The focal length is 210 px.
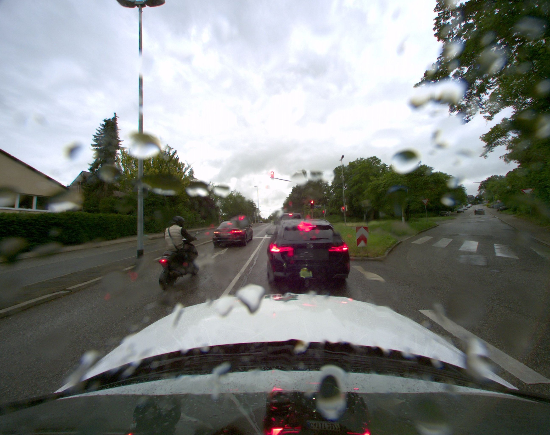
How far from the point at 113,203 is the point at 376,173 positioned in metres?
42.1

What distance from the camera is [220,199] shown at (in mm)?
72764

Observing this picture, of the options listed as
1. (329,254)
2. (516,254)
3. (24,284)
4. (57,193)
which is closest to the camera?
(329,254)

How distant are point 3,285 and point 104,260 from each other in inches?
122

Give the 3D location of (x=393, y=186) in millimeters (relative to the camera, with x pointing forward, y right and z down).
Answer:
(17335, 9645, -2489)

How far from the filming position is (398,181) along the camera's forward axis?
17.2 metres

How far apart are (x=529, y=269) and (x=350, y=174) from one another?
1785 inches

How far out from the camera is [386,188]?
58.1 feet

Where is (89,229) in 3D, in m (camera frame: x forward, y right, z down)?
(15.81, -14.51, 0.96)

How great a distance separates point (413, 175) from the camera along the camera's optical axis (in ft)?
62.2

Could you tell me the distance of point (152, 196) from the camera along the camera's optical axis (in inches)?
921

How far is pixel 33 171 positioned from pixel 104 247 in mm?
13168

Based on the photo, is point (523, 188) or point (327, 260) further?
point (523, 188)

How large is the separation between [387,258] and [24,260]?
16.2 m

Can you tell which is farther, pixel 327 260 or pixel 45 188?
pixel 45 188

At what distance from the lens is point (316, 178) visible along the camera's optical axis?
5989 cm

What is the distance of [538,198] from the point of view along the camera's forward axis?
1615 centimetres

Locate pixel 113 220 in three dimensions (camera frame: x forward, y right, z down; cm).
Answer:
(1798, -1442, 34)

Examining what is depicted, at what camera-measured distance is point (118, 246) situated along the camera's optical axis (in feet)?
45.1

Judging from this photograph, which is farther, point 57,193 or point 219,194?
point 219,194

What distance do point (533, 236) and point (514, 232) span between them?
289 centimetres

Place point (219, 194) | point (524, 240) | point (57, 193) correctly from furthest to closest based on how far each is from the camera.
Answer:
point (219, 194) > point (57, 193) > point (524, 240)

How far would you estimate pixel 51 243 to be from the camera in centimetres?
1290
